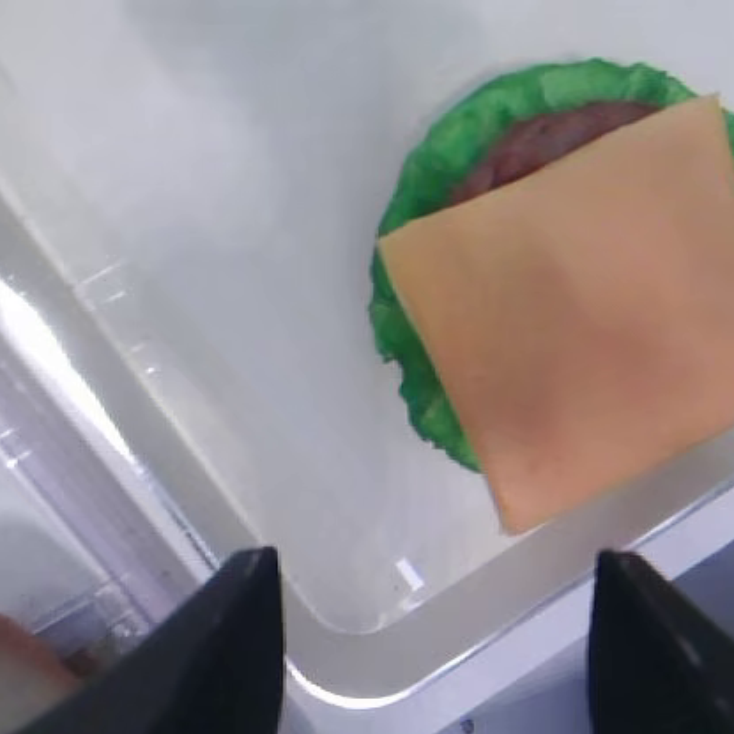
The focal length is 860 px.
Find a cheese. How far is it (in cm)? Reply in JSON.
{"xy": [591, 308], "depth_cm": 20.9}
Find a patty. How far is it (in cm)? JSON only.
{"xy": [540, 140], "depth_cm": 20.5}
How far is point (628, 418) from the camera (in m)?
0.219
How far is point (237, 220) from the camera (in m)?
0.235
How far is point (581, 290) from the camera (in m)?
0.207
